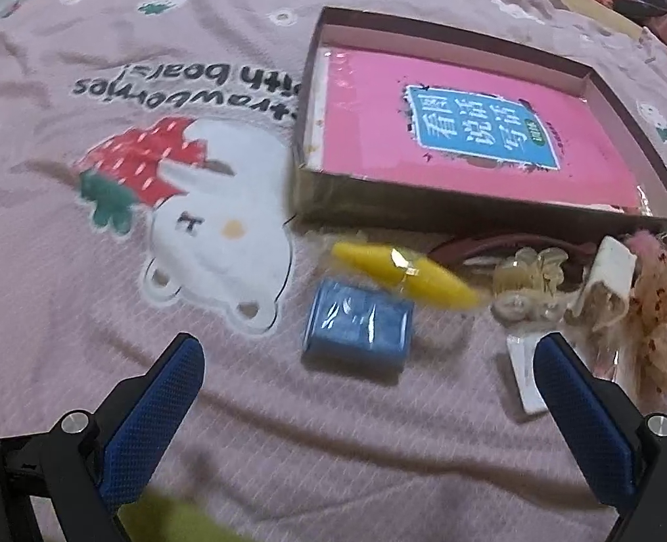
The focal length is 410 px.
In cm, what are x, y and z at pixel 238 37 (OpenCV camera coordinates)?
(-9.1, -21.0, 31.9)

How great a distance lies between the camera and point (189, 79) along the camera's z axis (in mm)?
284

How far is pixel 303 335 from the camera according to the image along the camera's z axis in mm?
184

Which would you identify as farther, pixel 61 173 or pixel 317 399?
pixel 61 173

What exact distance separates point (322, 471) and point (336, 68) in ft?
1.01

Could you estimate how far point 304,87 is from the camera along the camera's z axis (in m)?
0.24

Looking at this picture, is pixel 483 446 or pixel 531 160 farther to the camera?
pixel 531 160

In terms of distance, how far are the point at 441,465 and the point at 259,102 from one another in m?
0.26

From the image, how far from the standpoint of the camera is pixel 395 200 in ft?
0.68

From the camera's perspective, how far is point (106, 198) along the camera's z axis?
0.21m

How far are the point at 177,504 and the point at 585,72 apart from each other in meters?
0.51

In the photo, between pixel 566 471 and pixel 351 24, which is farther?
pixel 351 24

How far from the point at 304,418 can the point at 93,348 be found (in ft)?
0.34

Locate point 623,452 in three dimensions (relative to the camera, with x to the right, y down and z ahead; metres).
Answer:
(0.056, 0.038, 0.059)

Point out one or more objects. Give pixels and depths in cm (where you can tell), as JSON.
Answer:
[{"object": "yellow clip", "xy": [405, 270], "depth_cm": 17.9}, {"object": "pink blanket", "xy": [37, 369], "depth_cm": 15.4}, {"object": "white card", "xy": [524, 381]}, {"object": "small blue box", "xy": [357, 328], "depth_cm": 16.8}]

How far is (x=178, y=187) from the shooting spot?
0.22m

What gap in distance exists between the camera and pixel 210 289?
0.19 metres

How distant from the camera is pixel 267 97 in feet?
0.92
